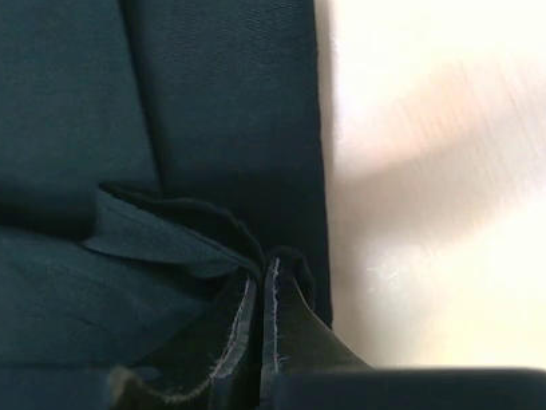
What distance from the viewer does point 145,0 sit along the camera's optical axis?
0.520 feet

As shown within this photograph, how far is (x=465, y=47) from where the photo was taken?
0.148 m

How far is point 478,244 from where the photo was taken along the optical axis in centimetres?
16.5

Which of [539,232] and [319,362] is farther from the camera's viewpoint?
[539,232]

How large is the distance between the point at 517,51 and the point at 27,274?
0.164 meters

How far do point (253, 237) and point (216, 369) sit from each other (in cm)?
8.3

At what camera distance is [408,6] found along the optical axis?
0.487 feet

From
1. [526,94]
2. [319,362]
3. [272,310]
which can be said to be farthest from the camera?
[526,94]

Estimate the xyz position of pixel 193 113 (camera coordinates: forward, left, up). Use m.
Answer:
(0.162, 0.024, 0.028)

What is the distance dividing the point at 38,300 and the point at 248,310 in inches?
3.99

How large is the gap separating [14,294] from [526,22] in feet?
0.583

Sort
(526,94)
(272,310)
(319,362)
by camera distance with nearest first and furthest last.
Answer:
1. (319,362)
2. (272,310)
3. (526,94)

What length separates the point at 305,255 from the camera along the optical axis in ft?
0.530

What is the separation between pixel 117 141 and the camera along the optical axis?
0.167 m

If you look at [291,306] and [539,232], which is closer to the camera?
[291,306]

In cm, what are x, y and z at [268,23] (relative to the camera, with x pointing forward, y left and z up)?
(15.2, 0.1, 5.2)

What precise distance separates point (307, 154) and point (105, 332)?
8.7 centimetres

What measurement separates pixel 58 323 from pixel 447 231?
0.131 m

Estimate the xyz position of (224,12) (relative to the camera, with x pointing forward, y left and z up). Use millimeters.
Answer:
(154, 14, 56)

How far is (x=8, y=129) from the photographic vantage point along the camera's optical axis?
0.173 metres

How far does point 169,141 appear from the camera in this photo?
0.166 metres

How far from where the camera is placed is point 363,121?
0.531 feet
